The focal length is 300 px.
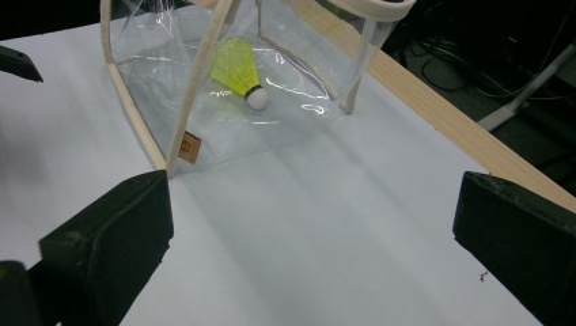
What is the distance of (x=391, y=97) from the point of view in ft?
1.38

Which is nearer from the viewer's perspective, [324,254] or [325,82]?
[324,254]

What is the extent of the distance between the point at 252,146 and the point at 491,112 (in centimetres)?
152.3

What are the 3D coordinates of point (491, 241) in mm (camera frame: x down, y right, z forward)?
(21, 54, 78)

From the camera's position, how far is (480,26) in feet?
5.07

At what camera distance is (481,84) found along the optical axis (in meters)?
1.54

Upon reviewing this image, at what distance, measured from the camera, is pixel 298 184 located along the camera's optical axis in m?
0.31

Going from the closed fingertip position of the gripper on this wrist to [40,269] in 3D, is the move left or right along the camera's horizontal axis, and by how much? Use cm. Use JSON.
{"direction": "left", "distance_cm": 5.5}

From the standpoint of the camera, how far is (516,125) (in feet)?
4.56

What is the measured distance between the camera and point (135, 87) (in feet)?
1.18

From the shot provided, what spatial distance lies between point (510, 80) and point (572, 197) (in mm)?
1532

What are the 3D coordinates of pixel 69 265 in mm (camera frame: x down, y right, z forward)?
(19, -40, 53)

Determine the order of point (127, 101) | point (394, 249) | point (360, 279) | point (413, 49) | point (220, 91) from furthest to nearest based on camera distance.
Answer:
point (413, 49), point (220, 91), point (127, 101), point (394, 249), point (360, 279)

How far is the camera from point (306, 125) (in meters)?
0.36

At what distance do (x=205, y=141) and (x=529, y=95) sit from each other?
1.59 m

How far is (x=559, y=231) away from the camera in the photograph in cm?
6.2

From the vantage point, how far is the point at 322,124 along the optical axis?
14.56 inches

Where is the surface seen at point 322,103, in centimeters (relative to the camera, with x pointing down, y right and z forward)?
(-7.8, 4.7, 39.2)

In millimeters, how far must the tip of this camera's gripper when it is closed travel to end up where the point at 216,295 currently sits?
177

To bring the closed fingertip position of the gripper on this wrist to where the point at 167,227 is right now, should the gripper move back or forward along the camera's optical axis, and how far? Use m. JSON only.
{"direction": "back", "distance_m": 0.029}

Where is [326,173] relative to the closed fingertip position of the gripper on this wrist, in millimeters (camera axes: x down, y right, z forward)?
(5, 34, 214)

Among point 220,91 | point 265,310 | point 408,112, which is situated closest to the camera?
point 265,310

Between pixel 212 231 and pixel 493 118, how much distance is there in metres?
1.52

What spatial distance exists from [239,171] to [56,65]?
0.914ft

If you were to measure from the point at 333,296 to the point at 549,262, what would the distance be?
0.691ft

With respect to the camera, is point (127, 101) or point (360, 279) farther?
point (127, 101)

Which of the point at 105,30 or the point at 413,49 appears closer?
the point at 105,30
